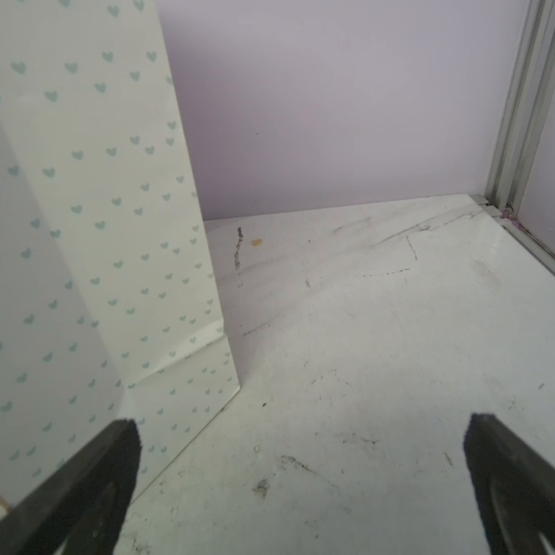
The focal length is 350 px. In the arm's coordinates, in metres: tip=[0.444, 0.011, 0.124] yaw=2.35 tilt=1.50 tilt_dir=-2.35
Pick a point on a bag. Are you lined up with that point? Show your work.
Bag: at (22, 204)
Going straight down, the gripper lands: below the image
Offset right in the image ≈ -0.086 m
Offset up in the image ≈ 0.047 m
Image right, in the arm's axes = (cos(yaw), sin(yaw)) = (cos(2.35), sin(2.35)) = (-0.703, 0.711)
Image up, in the arm's axes = (-sin(yaw), cos(yaw)) = (-0.711, -0.703)
Move = offset right × image right + offset up × image up = -0.086 × (-0.703, 0.711) + 0.047 × (-0.711, -0.703) = (0.027, -0.094) m
New position = tip + move = (0.444, 0.011) + (0.027, -0.094) = (0.471, -0.083) m
Distance to move = √(0.027² + (-0.094)²) = 0.098 m
Lined up (within 0.02 m)? 0.098 ≥ 0.02, so no
